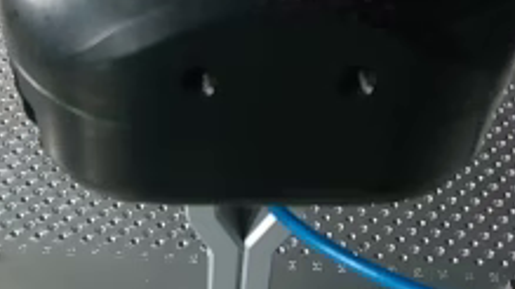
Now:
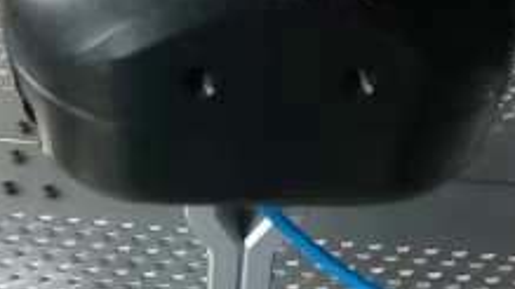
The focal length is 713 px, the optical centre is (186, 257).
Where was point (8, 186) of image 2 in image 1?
out of view
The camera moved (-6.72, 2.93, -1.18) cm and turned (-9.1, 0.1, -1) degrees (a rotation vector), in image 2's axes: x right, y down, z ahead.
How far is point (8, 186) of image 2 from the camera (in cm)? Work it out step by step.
In image 1: out of view, so can't triangulate
Estimated depth ≈ 53.2 cm
